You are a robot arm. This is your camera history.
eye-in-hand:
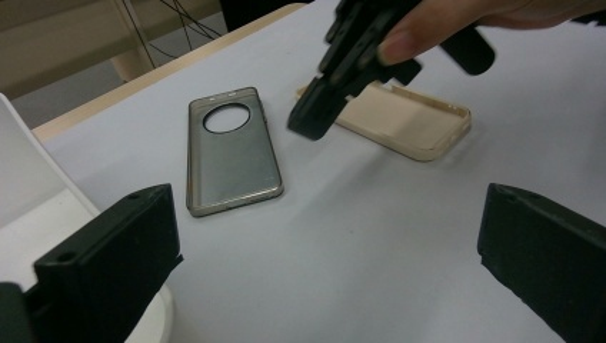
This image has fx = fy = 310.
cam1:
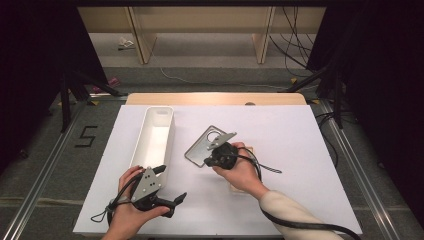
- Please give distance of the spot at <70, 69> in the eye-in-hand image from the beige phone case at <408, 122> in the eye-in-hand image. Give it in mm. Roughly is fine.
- Estimated: 1662mm.
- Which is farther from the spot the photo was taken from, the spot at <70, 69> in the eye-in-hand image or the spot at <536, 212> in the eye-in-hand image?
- My answer is the spot at <70, 69> in the eye-in-hand image.
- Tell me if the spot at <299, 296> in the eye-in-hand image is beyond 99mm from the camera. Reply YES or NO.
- YES
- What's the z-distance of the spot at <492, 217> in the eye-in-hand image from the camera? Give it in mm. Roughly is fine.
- About 84mm from the camera.
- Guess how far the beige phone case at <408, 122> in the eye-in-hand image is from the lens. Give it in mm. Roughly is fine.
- Somewhere near 302mm.
